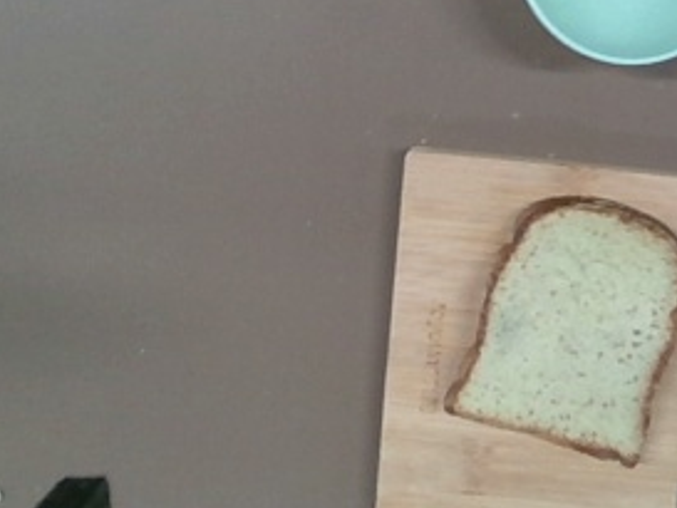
Q1. I'm curious how wide the darker bread slice at x=579, y=320 is. [mm] Roughly is fine.
A1. 108

Q2. Need depth of the darker bread slice at x=579, y=320 from the camera. [mm] Roughly is fine.
A2. 529

Q3. Measure the cutting board at x=464, y=481 to the darker bread slice at x=579, y=320, straight line. [mm] Roughly is fine.
A3. 132

